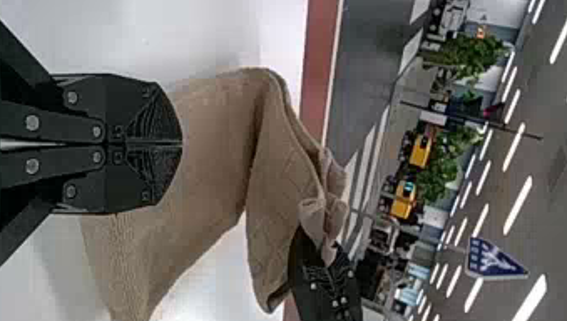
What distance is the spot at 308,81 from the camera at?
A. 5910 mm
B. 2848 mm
B
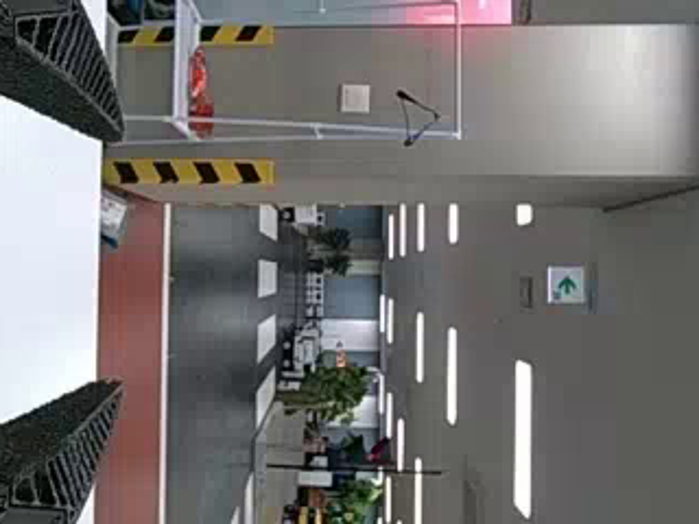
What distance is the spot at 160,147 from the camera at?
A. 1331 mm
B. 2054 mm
B
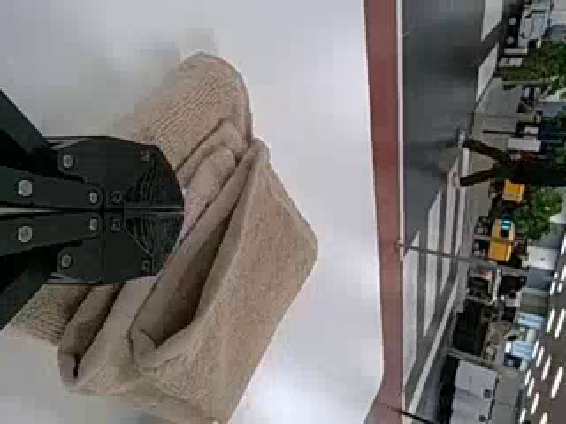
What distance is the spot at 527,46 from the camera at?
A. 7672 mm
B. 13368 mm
A
